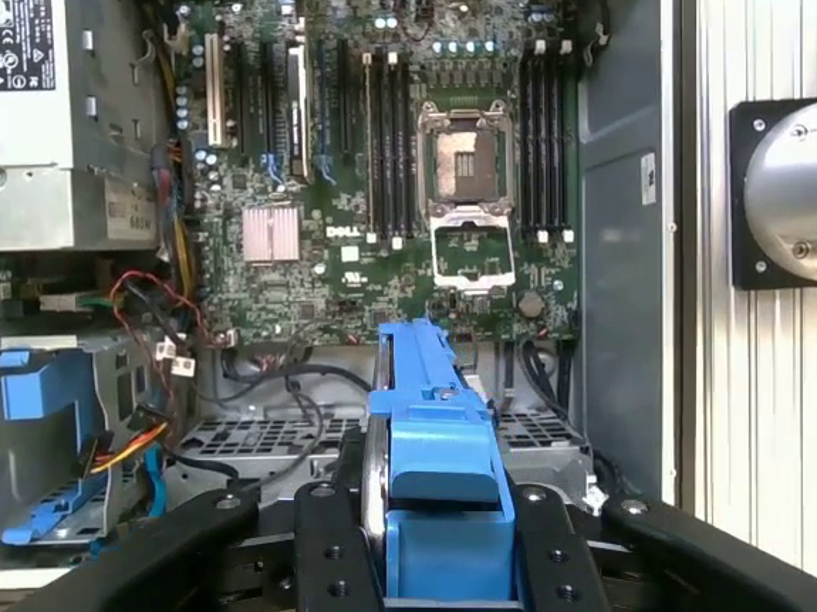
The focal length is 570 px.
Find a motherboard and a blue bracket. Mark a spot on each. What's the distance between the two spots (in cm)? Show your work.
Motherboard: at (378, 129), depth ≈ 45.2 cm
Blue bracket: at (451, 516), depth ≈ 9.9 cm
Offset in the image plane ≈ 16.6 cm
Depth offset = 45.2 − 9.9 = 35.3 cm
Distance = √(offset in the image plane² + depth offset²) = √(16.6² + 35.3²) = 39.0 cm
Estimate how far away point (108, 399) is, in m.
0.340
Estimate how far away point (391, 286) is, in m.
0.462
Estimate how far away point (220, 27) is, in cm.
44.8
